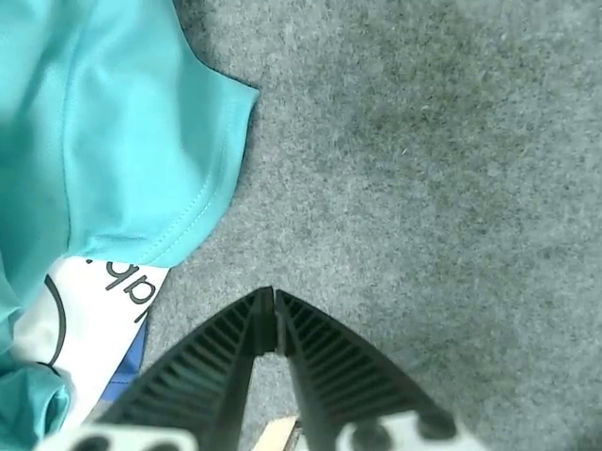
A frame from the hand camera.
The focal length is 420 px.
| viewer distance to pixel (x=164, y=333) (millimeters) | 240 |
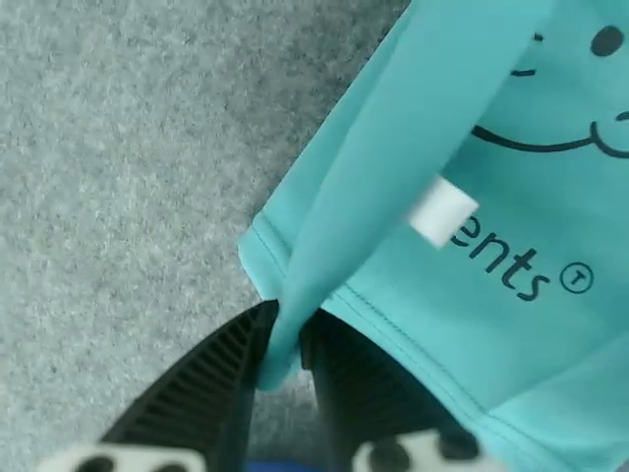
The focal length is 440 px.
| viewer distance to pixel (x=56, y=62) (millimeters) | 223 |
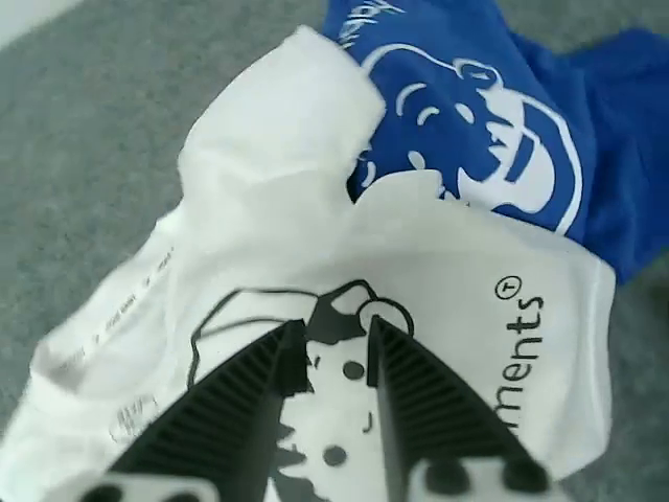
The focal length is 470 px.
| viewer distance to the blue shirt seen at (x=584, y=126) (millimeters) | 278 |
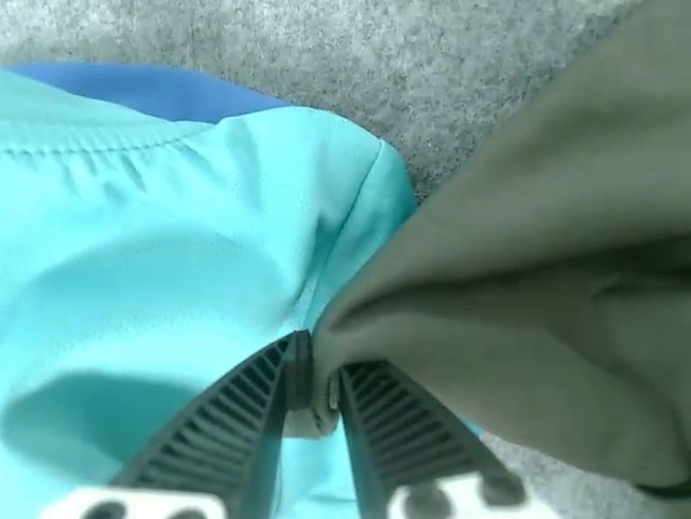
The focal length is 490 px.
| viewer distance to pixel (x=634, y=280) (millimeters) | 174 |
